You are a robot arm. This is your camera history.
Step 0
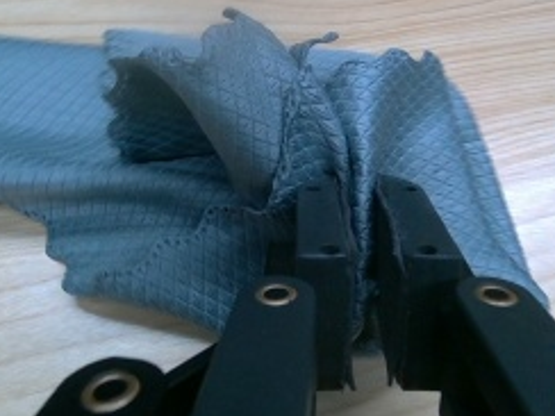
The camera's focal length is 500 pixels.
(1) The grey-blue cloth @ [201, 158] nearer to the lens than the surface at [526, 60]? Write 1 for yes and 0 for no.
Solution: 1
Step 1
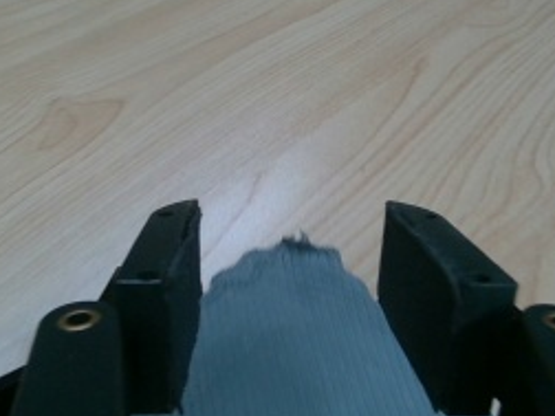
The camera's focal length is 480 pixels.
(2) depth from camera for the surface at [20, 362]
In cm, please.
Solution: The camera sees the surface at [20, 362] at a depth of 13.5cm.
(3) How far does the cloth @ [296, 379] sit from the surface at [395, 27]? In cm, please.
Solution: Measured point to point, the surface at [395, 27] and the cloth @ [296, 379] are 18.7cm apart.
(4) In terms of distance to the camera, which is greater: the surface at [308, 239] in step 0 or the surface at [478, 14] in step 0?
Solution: Looking at the surface at [308, 239] in step 0 and the surface at [478, 14] in step 0, the one further back is the surface at [478, 14] in step 0.
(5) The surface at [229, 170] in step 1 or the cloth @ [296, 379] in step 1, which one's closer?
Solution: Looking at the cloth @ [296, 379] in step 1 and the surface at [229, 170] in step 1, what sits nearer the lens is the cloth @ [296, 379] in step 1.
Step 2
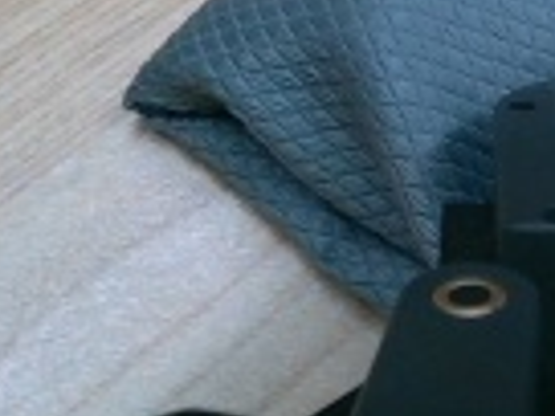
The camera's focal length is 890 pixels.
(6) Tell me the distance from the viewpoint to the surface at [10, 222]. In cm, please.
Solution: The distance between the lens and the surface at [10, 222] is 13.4cm.
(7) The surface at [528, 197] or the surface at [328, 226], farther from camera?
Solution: Of the surface at [528, 197] and the surface at [328, 226], the one with the larger depth is the surface at [328, 226].
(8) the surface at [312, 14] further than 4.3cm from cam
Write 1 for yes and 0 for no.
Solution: 1
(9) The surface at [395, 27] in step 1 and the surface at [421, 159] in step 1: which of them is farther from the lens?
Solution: Comparing the surface at [395, 27] in step 1 with the surface at [421, 159] in step 1, the object at greater depth is the surface at [395, 27] in step 1.
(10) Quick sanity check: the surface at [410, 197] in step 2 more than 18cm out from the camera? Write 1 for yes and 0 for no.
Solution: 0
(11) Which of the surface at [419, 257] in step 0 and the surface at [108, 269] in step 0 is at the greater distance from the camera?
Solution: Ranking the surface at [419, 257] in step 0 and the surface at [108, 269] in step 0 by depth, the farther comes out as the surface at [108, 269] in step 0.
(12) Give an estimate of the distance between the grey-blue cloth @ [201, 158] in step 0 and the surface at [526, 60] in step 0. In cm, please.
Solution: The distance of the grey-blue cloth @ [201, 158] in step 0 from the surface at [526, 60] in step 0 is about 12.0cm.
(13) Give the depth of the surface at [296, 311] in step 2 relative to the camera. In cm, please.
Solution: The z-distance from the camera to the surface at [296, 311] in step 2 is 12.6cm.
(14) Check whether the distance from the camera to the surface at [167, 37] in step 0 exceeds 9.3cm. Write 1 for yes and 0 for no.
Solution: 1
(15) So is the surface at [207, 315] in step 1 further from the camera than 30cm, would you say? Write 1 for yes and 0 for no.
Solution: 0
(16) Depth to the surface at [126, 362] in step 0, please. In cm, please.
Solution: The surface at [126, 362] in step 0 is at a depth of 6.3cm.
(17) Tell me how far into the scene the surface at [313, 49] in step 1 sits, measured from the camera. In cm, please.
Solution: Looking through the camera, the surface at [313, 49] in step 1 is about 23.1cm away.
